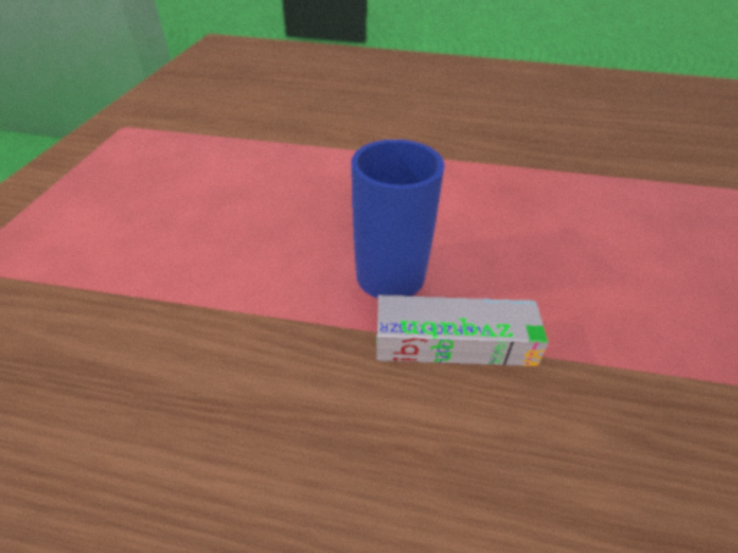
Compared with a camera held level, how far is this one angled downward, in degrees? about 44°
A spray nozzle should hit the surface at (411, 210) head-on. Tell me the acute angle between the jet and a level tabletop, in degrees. about 1°
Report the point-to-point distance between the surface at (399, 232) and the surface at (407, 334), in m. about 0.05 m
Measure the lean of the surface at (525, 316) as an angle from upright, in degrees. about 90°
